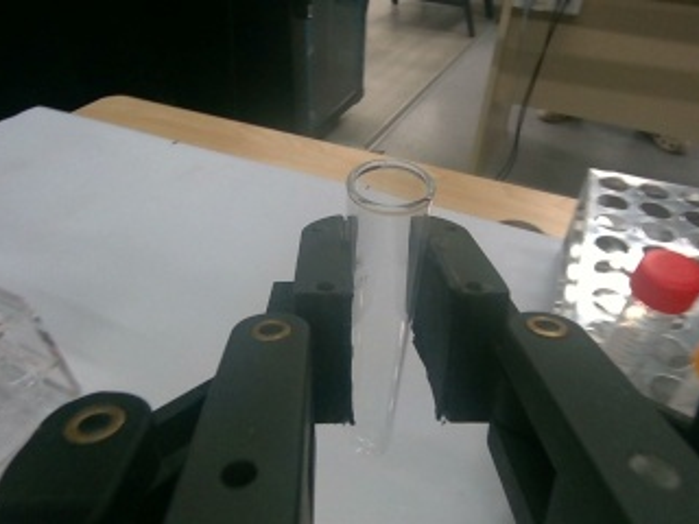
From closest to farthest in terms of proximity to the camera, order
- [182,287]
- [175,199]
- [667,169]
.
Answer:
[182,287]
[175,199]
[667,169]

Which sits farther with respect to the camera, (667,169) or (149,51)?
(667,169)

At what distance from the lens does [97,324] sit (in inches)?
12.00

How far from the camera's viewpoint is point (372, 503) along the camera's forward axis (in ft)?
0.737

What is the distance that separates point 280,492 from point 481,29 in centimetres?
371.0

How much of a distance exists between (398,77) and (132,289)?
245.1 cm

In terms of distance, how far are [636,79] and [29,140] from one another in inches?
54.80

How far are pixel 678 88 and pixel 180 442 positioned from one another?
154.0 centimetres

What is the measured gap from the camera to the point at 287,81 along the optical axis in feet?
4.923

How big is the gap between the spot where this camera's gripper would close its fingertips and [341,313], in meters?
0.036

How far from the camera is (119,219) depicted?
389 mm

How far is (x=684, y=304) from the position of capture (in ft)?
0.491

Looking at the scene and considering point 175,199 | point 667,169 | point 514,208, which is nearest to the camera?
point 175,199

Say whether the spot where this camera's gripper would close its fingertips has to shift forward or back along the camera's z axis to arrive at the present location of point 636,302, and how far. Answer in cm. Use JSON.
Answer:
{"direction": "forward", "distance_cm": 4.7}

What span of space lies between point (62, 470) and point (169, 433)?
0.015 metres

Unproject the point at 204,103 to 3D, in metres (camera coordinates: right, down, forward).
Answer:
(-0.448, -0.489, 1.460)

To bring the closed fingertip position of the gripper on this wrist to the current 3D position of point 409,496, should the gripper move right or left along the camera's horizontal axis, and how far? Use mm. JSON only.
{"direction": "right", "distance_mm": 21}

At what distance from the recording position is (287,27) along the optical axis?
139.3 centimetres

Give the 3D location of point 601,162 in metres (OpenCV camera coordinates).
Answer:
(1.022, -0.402, 1.920)

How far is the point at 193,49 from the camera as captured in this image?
4.439ft

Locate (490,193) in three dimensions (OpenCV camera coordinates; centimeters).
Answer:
(13.9, -6.8, 46.9)

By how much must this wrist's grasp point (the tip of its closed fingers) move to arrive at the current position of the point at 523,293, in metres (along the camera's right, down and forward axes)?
(0.113, 0.016, 0.220)

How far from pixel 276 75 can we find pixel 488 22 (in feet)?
8.247

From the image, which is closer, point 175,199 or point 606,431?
point 606,431

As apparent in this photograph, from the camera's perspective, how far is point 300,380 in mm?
61

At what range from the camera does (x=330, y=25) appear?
1.642 m

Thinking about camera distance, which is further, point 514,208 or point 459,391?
point 514,208
